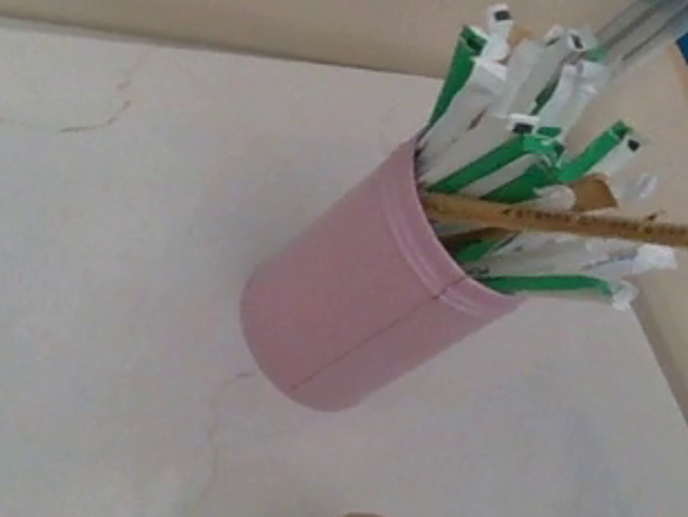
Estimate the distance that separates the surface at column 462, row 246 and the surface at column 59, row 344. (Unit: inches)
8.1 inches
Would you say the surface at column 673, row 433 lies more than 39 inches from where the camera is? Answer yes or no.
no
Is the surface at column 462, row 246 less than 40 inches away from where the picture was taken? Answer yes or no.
yes
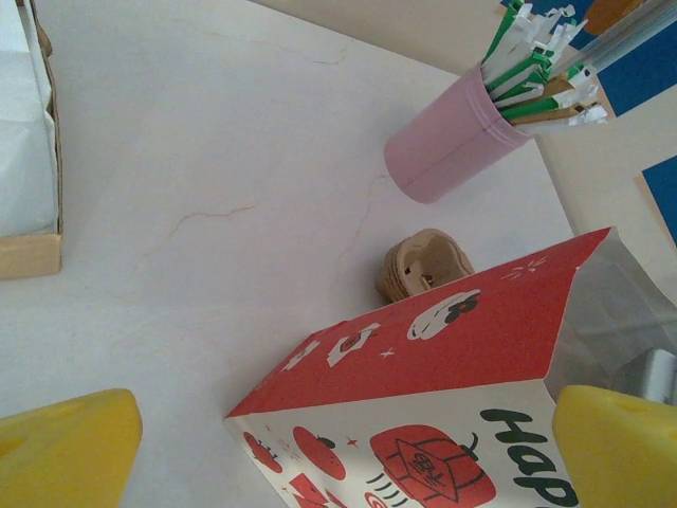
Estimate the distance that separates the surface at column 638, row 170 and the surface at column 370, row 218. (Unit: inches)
21.8 inches
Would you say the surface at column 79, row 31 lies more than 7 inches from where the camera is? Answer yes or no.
yes
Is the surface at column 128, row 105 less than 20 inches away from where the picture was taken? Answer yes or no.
yes
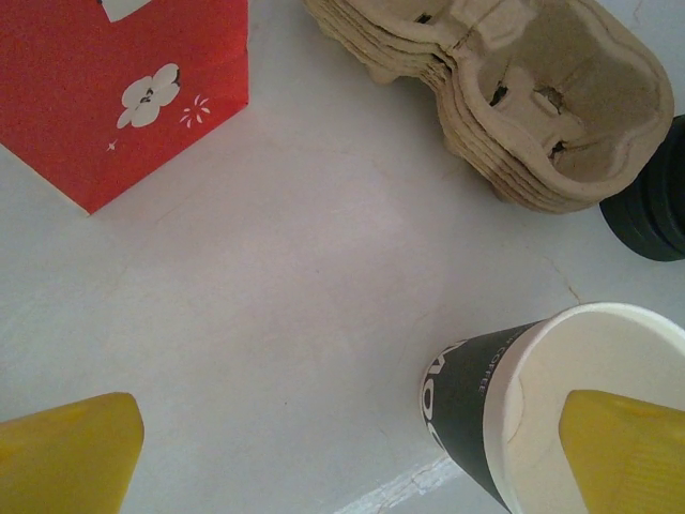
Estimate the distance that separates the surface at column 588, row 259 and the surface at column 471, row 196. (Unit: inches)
3.4 inches
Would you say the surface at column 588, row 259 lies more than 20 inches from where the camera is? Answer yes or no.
no
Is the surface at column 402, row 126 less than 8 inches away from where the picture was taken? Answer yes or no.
no
